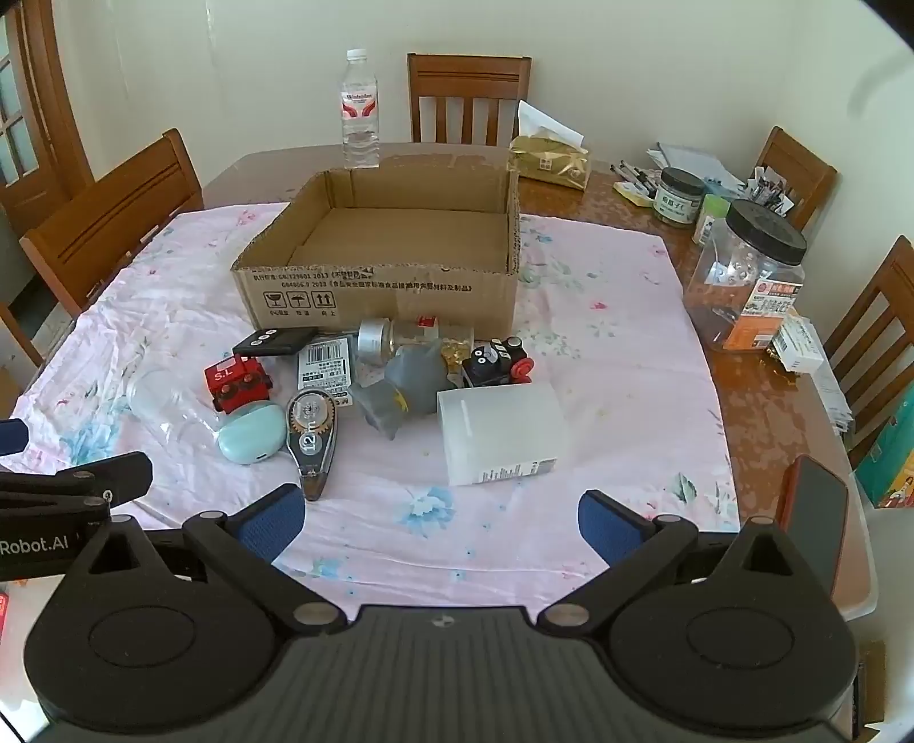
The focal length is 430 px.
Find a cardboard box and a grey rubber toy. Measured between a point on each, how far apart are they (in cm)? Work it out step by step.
Cardboard box: pixel (404, 238), depth ≈ 47.6 cm
Grey rubber toy: pixel (411, 385), depth ≈ 30.0 cm
Gap in the image plane ≈ 17.7 cm
Depth gap = 47.6 - 30.0 = 17.6 cm
Distance = √(gap in the image plane² + depth gap²) = √(17.7² + 17.6²) = 25.0 cm
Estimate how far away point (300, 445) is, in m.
0.296
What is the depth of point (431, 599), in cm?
24.2
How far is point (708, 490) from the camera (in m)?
0.283
